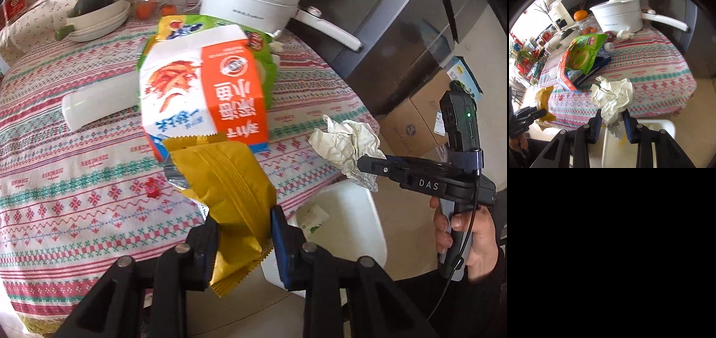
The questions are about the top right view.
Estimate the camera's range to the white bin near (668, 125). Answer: 0.190 m.
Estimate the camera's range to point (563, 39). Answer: 0.373 m.
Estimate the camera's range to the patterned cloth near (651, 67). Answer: 0.209 m.
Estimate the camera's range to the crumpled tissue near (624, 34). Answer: 0.241 m.
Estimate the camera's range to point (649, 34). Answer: 0.264 m.
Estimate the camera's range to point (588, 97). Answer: 0.232 m.
